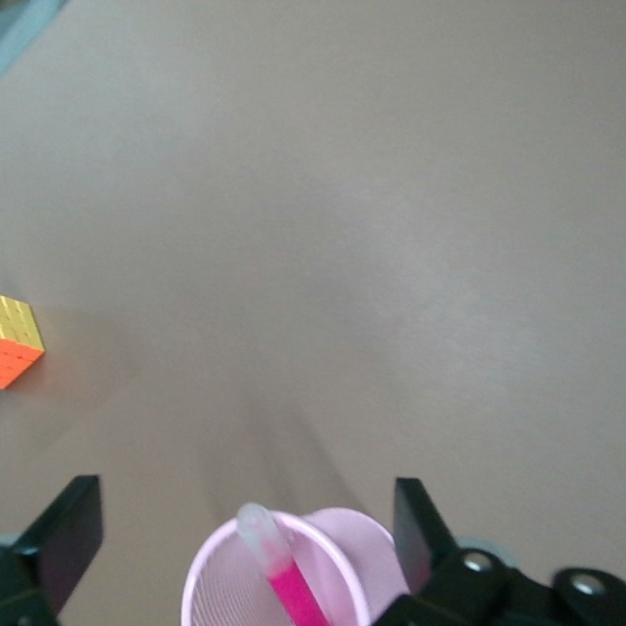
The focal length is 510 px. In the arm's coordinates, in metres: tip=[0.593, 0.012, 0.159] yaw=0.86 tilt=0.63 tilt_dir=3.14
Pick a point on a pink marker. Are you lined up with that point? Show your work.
Pink marker: pixel (257, 528)
Going straight down, the gripper lands at: (377, 511)
Offset right in the picture ≈ -0.026 m
Offset up in the picture ≈ -0.007 m
Picture right, in the arm's axes = (cos(yaw), sin(yaw)) = (cos(0.86), sin(0.86)) = (0.652, 0.758)
Picture up, in the arm's axes = (-sin(yaw), cos(yaw)) = (-0.758, 0.652)
Move = offset right × picture right + offset up × picture up = -0.026 × (0.652, 0.758) + (-0.007) × (-0.758, 0.652) = (-0.012, -0.024) m
Target = tip + move = (0.593, 0.012) + (-0.012, -0.024) = (0.581, -0.012) m
Length of the move = √((-0.012)² + (-0.024)²) = 0.027 m
Lined up (within 0.02 m)? 0.027 ≥ 0.02, so no
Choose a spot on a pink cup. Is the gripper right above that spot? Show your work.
Pink cup: pixel (214, 594)
Going straight down, the gripper lands at: (377, 511)
Offset right in the picture ≈ -0.066 m
Offset up in the picture ≈ -0.037 m
Picture right, in the arm's axes = (cos(yaw), sin(yaw)) = (cos(0.86), sin(0.86)) = (0.652, 0.758)
Picture up, in the arm's axes = (-sin(yaw), cos(yaw)) = (-0.758, 0.652)
Move = offset right × picture right + offset up × picture up = -0.066 × (0.652, 0.758) + (-0.037) × (-0.758, 0.652) = (-0.015, -0.074) m
Target = tip + move = (0.593, 0.012) + (-0.015, -0.074) = (0.578, -0.062) m
Length of the move = √((-0.015)² + (-0.074)²) = 0.076 m
Lined up (within 0.02 m)? 0.076 ≥ 0.02, so no
